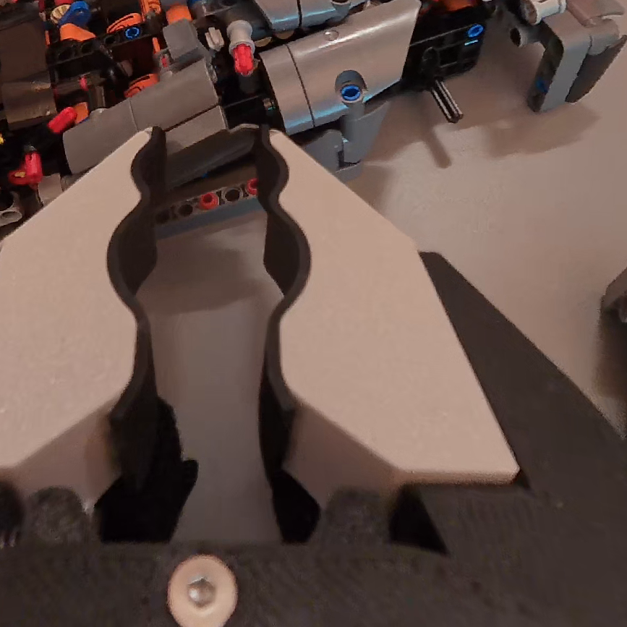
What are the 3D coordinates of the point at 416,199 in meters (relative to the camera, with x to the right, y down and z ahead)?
(0.030, -0.038, 0.188)

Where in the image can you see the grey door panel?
(176, 120)

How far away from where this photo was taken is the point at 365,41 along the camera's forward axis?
150mm

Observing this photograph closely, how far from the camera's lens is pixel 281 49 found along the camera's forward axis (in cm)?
14.9

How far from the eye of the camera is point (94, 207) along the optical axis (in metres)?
0.096

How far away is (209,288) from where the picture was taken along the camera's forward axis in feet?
0.595

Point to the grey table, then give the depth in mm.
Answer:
(568, 210), 185 mm

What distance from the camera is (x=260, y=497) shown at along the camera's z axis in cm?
16.4

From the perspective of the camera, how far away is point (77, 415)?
0.223ft

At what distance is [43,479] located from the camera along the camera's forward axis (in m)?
0.064

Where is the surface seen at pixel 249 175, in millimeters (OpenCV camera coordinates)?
(-20, -43, 170)

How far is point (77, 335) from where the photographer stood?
0.250ft
